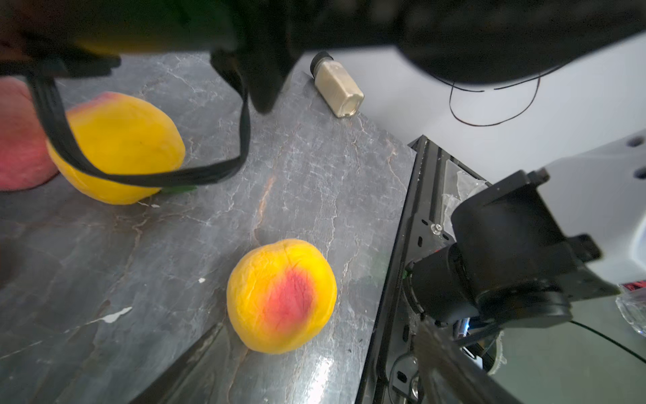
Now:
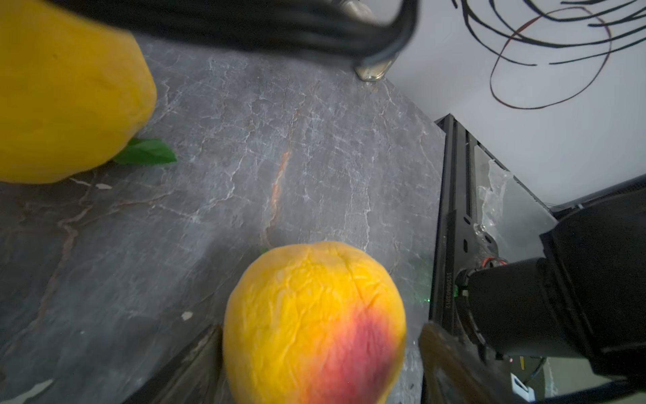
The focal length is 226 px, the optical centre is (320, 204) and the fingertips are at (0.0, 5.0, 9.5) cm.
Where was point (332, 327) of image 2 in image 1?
[272, 279]
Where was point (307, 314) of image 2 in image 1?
[259, 275]
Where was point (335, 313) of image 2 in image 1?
[274, 272]
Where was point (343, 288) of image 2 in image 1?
[280, 260]
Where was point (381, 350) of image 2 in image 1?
[304, 288]
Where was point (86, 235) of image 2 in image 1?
[146, 233]
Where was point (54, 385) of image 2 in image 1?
[132, 310]
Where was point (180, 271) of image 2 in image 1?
[198, 254]
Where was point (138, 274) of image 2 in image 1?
[174, 255]
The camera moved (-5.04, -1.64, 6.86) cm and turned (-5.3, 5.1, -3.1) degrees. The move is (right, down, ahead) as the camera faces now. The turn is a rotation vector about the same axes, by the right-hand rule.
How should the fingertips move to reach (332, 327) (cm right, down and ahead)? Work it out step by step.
Same point in image 1: (272, 279)
Lens distortion: small
Without the rotation = (272, 279) rotated by (5.3, -5.1, 3.1) degrees = (249, 255)
Parallax in x = 249 - 332 = -83 px
Pixels from centre = 249 - 320 = -71 px
Depth = (focal length * move right - pixels from centre * move ahead) / parallax = (226 * (-5.04) - (-71) * 6.86) / (-83) = (-1139.04 - (-487.06)) / (-83) = -651.98 / (-83) = 7.9 cm
Right of the camera ~ 0.4 cm
Down from the camera ~ 4.0 cm
From the fingertips = (right, down, depth) - fingertips = (0.4, 4.0, 7.9) - (0.0, 5.0, 9.5) = (0.4, -1.0, -1.6) cm
If I closed now, would that point be between the fingertips? maybe
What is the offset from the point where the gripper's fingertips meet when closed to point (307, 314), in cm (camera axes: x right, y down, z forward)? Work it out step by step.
Same point in image 1: (259, 275)
Lens distortion: small
Without the rotation = (259, 275) rotated by (5.3, -5.1, 3.1) degrees = (235, 250)
Parallax in x = 235 - 307 = -72 px
Pixels from centre = 235 - 320 = -85 px
Depth = (focal length * move right - pixels from centre * move ahead) / parallax = (226 * (-5.04) - (-85) * 6.86) / (-72) = (-1139.04 - (-583.1)) / (-72) = -555.94 / (-72) = 7.7 cm
Right of the camera ~ -0.5 cm
Down from the camera ~ 3.5 cm
From the fingertips = (right, down, depth) - fingertips = (-0.5, 3.5, 7.7) - (0.0, 5.0, 9.5) = (-0.5, -1.5, -1.8) cm
If I closed now, would that point be between the fingertips? no
